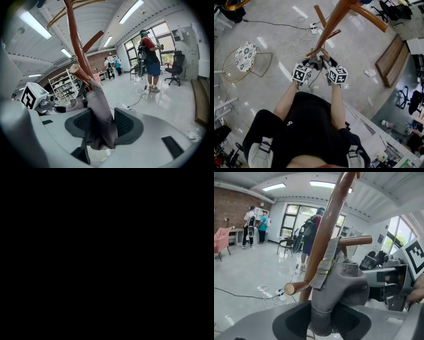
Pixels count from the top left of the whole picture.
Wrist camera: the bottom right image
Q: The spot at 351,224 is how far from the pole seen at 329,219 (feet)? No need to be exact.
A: 11 ft
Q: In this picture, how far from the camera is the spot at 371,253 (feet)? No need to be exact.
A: 9 ft
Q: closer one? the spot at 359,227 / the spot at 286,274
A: the spot at 286,274
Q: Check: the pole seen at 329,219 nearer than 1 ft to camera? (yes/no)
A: yes
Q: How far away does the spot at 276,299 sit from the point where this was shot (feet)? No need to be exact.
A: 3 ft
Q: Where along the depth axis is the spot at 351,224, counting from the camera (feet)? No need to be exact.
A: 9 ft
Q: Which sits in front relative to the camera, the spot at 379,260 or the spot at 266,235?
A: the spot at 379,260
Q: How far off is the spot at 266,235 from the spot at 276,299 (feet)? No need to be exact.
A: 13 ft
